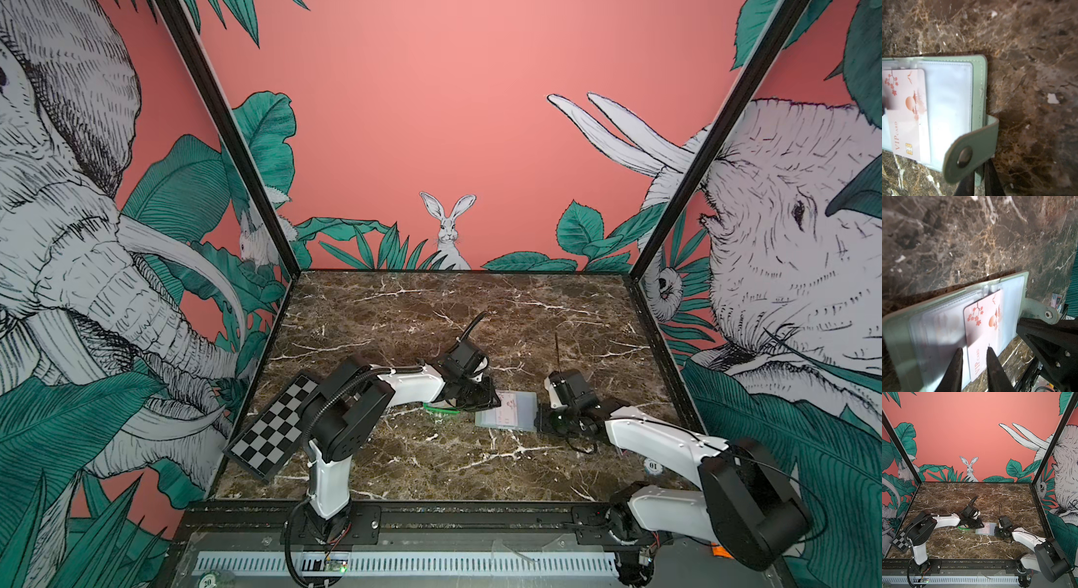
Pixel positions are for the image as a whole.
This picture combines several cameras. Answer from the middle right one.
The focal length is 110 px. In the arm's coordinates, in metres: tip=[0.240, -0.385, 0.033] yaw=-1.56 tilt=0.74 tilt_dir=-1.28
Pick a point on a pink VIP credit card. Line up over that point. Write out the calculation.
Pink VIP credit card: at (982, 325)
Spot straight below the gripper: (966, 348)
Gap right in the image ≈ 0.020 m
Gap up in the image ≈ 0.014 m
Image right, in the arm's axes = (cos(yaw), sin(yaw)) = (cos(-1.56), sin(-1.56)) = (0.011, -1.000)
Image up, in the arm's axes = (-sin(yaw), cos(yaw)) = (1.000, 0.011)
Move = gap right · image right + gap up · image up = 0.020 · (0.011, -1.000) + 0.014 · (1.000, 0.011) = (0.014, -0.020) m
Goal = tip + move = (0.240, -0.385) + (0.014, -0.020) = (0.254, -0.405) m
Distance to move = √(0.014² + (-0.020)²) = 0.024 m
Lined up before the move (within 0.02 m)? 0.024 ≥ 0.02, so no
